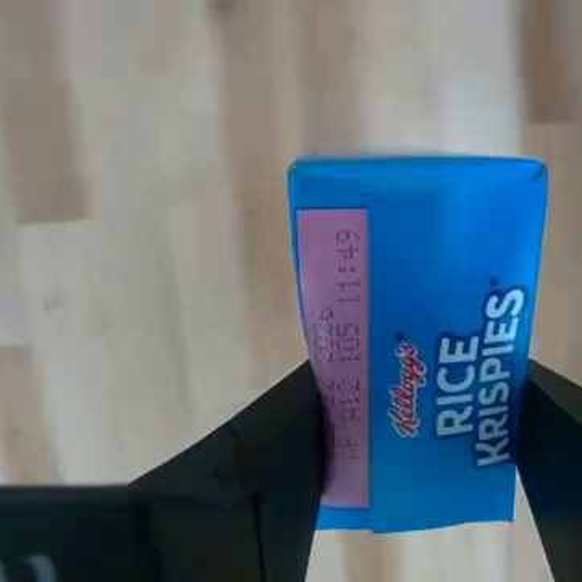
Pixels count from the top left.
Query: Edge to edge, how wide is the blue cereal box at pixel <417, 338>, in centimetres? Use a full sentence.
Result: From the image, the width of the blue cereal box at pixel <417, 338> is estimated at 3.9 cm.
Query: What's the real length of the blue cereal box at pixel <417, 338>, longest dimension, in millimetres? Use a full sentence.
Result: The actual length of the blue cereal box at pixel <417, 338> is close to 69 mm.
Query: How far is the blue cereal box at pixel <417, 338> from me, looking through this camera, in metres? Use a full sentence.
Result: The depth of the blue cereal box at pixel <417, 338> is 0.089 m.
